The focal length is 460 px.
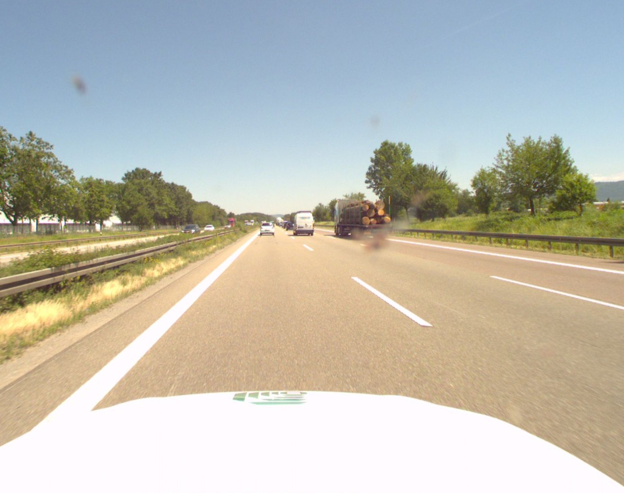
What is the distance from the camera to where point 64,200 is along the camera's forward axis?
6891 cm

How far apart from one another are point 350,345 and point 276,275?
754cm

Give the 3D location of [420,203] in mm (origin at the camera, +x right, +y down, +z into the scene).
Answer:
(13012, -5349, 57747)

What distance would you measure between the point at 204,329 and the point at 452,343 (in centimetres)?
331

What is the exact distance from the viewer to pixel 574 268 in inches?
595

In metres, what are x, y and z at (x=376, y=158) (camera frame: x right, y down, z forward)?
(9.97, -14.07, 74.33)

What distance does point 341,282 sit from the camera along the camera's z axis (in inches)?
456

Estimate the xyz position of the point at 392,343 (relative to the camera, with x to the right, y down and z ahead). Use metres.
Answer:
(0.97, 1.18, 5.97)

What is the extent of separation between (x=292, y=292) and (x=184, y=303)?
242 centimetres

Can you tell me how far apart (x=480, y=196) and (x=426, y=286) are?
37.5 metres

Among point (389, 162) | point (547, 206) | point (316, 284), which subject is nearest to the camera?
point (316, 284)

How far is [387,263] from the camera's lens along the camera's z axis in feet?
54.1

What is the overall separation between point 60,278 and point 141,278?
374 centimetres

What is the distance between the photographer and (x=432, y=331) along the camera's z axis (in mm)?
6502

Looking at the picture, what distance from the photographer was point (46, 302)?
24.3 ft

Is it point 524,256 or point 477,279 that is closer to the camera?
point 477,279

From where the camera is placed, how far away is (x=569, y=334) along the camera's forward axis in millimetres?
6513

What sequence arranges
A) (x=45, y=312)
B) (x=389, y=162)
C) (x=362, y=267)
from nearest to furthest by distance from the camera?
(x=45, y=312), (x=362, y=267), (x=389, y=162)

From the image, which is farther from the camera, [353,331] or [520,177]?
[520,177]

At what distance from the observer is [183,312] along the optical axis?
7.69 meters

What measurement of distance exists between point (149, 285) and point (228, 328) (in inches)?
217

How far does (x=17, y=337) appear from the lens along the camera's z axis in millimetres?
5539
